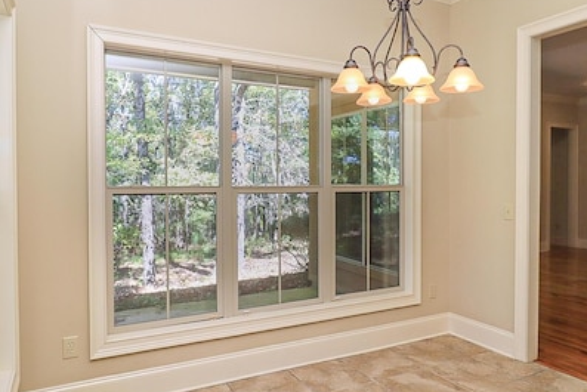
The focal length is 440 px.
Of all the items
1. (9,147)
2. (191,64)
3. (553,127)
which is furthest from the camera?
(553,127)

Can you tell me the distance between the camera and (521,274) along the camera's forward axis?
10.3 ft

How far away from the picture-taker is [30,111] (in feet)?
7.91

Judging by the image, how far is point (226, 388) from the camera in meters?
2.81

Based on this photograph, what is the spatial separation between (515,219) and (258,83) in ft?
6.95

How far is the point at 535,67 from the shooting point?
3.15m

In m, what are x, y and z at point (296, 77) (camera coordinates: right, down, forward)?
(0.03, -0.86, 3.20)

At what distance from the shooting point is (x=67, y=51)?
98.2 inches

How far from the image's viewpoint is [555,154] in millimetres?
8677

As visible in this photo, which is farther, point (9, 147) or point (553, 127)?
point (553, 127)

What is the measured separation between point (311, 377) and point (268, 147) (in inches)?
63.1

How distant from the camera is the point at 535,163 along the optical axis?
10.3ft

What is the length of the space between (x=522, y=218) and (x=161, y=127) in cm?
258

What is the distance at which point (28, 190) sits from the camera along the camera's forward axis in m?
2.41

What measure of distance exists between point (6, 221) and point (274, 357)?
182cm

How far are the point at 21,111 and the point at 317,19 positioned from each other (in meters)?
1.98

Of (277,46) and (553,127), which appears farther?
(553,127)

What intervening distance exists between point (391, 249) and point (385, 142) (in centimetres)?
89

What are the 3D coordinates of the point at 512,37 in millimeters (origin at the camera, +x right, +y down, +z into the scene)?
(1632, -1175, 3223)

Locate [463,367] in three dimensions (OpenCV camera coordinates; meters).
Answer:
(1.21, 1.22, 3.08)

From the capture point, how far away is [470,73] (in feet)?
6.76

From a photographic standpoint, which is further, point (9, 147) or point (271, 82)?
point (271, 82)

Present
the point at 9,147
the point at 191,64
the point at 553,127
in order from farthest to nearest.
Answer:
the point at 553,127 → the point at 191,64 → the point at 9,147
